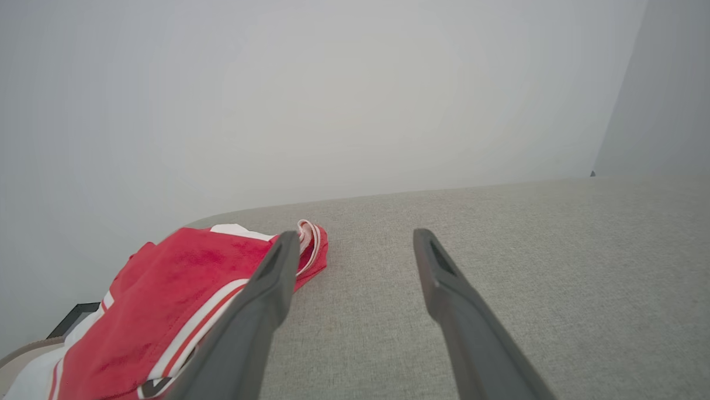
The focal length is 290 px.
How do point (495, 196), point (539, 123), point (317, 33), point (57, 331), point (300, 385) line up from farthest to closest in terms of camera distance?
point (57, 331), point (539, 123), point (317, 33), point (495, 196), point (300, 385)

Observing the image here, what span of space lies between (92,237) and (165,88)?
409 mm

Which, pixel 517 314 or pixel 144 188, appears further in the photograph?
pixel 144 188

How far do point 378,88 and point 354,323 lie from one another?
0.437 meters

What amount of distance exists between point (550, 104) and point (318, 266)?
589 mm

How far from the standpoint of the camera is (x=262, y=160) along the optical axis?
594 millimetres

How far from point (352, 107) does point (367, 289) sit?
0.387 metres

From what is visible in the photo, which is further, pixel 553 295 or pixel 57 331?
pixel 57 331

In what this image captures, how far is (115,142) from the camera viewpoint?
1.827 ft

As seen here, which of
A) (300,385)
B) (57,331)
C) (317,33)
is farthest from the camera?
(57,331)

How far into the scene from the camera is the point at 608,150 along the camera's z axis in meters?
0.695

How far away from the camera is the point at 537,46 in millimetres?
528

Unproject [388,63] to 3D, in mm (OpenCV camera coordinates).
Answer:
(61, -252, 524)

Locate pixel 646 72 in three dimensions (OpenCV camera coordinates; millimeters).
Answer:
(663, -291, 608)

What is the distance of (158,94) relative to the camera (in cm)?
52.1

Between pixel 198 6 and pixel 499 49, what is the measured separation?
536 millimetres

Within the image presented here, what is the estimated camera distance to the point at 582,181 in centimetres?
41.3

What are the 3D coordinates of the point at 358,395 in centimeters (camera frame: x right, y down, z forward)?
(0.2, 13.2, 19.8)

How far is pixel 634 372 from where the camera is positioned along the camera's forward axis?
187 mm

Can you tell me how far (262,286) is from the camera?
83 mm

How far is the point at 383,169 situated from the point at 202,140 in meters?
0.369

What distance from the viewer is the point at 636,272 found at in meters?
0.254

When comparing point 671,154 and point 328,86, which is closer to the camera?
point 328,86
